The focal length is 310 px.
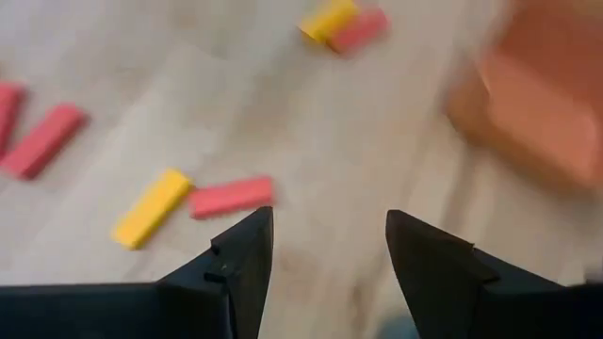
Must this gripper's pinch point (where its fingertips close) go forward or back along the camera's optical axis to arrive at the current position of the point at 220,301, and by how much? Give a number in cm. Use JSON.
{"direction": "back", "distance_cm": 5.4}

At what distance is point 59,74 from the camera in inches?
11.68

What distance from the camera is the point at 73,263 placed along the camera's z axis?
0.257 m

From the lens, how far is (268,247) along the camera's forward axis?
9.8 cm

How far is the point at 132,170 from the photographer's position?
0.933ft

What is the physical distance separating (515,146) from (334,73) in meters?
0.206

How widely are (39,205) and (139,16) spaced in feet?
0.707

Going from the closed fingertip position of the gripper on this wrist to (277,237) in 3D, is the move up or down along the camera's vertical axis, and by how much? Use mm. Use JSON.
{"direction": "down", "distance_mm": 43}

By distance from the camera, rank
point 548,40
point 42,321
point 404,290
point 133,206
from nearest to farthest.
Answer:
point 42,321 → point 404,290 → point 133,206 → point 548,40

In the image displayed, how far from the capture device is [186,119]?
0.306m

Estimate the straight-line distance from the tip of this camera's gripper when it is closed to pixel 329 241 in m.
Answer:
0.195

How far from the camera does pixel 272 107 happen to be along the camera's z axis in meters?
0.326

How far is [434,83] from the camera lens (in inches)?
14.58

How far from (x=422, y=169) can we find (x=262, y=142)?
0.581 feet

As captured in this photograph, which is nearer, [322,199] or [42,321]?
[42,321]

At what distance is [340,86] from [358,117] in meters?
0.042

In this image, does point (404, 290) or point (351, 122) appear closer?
point (404, 290)

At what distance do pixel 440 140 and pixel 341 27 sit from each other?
0.174 metres

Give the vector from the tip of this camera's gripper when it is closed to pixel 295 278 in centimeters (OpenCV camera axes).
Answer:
(-1.8, 7.9, 17.4)

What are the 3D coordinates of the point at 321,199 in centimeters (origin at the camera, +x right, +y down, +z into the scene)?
(1.8, 2.7, 30.8)

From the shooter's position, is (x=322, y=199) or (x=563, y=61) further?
(x=563, y=61)

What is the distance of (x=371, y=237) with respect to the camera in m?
0.306

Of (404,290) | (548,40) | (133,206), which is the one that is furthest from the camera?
(548,40)

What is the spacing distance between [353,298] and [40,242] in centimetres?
28.0

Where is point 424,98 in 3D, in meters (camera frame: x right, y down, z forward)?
(0.143, -0.088, 0.362)

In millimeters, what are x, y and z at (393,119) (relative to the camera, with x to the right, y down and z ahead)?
(102, -61, 347)

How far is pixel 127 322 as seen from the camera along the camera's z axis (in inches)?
1.39
